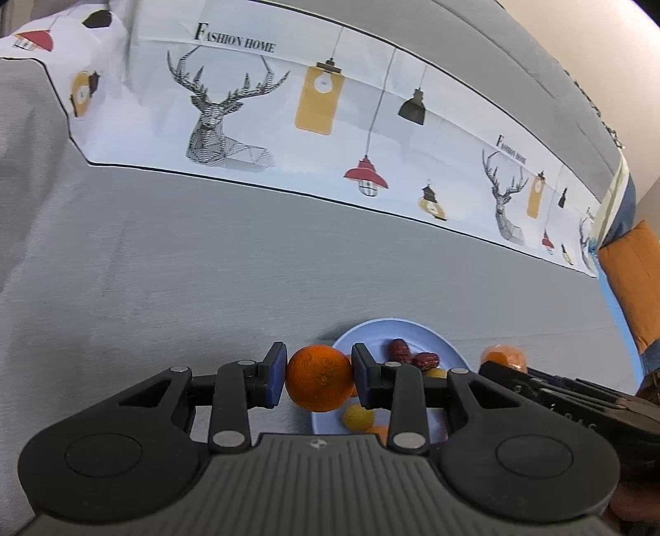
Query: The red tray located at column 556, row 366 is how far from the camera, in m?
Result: I can't spot any red tray.
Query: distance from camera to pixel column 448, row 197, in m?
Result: 0.551m.
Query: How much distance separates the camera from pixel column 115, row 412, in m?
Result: 0.060m.
